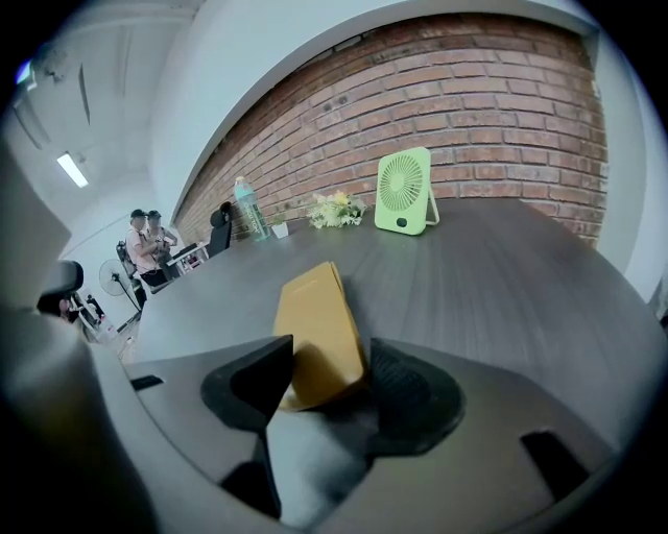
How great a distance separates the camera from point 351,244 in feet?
1.083

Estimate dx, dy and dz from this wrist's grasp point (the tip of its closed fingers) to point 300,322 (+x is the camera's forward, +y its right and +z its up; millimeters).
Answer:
(14, -20, 5)

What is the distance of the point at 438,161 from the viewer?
0.432 metres

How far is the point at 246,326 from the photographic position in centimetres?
18.3

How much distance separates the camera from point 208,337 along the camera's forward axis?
0.178m

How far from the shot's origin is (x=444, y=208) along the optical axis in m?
0.394

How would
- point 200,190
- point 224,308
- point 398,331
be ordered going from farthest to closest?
point 200,190 → point 224,308 → point 398,331

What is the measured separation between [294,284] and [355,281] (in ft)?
0.292

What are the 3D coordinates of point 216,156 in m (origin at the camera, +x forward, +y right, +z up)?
(0.950, -0.935, 0.851)

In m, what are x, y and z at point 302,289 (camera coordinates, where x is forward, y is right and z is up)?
(0.148, -0.030, -0.026)

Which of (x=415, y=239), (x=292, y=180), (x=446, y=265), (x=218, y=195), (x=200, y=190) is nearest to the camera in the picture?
(x=446, y=265)

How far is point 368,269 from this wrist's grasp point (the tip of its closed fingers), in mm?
143

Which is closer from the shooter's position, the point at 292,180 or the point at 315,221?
the point at 315,221

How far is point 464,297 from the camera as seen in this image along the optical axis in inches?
5.21

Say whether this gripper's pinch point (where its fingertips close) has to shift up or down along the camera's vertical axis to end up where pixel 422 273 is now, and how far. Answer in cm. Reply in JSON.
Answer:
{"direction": "up", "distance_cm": 3.9}

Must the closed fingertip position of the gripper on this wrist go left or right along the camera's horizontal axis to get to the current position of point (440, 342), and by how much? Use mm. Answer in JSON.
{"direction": "right", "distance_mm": 94}

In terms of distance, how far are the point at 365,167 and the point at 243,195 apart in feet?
1.657

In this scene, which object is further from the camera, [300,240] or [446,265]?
[300,240]

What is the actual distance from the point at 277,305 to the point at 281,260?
0.567 ft

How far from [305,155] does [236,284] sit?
0.660 meters

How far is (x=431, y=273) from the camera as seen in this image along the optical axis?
0.590 feet

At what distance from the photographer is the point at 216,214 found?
1.054 meters

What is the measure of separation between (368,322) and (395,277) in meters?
0.077

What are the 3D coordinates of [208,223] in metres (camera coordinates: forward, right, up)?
(1.608, -1.530, 0.480)

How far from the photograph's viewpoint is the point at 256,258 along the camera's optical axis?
43.6cm

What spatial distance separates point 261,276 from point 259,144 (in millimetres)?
875

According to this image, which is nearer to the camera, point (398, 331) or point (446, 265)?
point (398, 331)
